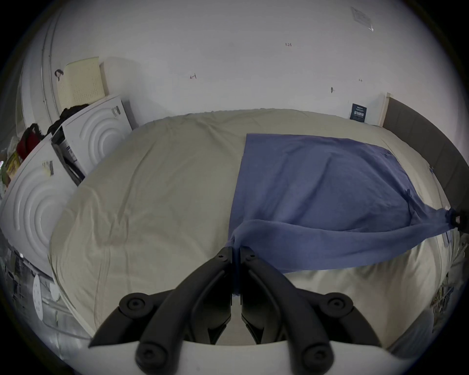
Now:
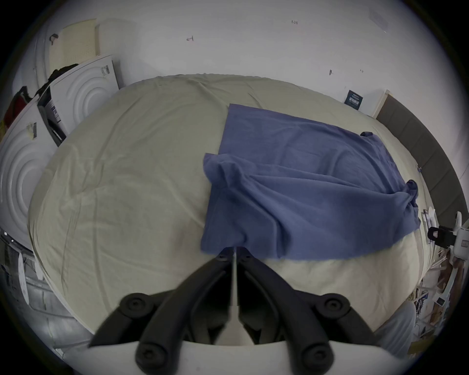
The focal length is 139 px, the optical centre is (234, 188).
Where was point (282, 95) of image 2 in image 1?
[289, 129]
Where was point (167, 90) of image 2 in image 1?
[178, 135]
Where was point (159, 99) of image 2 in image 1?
[172, 148]
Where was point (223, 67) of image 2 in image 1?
[228, 103]
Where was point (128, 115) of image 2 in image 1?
[145, 165]
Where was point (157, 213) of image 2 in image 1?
[188, 273]
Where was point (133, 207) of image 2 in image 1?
[164, 266]
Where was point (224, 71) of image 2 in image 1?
[230, 106]
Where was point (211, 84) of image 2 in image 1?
[220, 126]
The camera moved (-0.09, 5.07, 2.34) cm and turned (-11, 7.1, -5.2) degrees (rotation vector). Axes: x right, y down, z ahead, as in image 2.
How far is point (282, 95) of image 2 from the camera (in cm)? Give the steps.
In image 1: (289, 129)
Lens distortion: too large to triangulate
Estimated depth ≈ 41.8 cm
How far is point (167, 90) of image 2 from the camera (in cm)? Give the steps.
In image 1: (178, 135)
Lens distortion: too large to triangulate
Estimated depth ≈ 41.3 cm
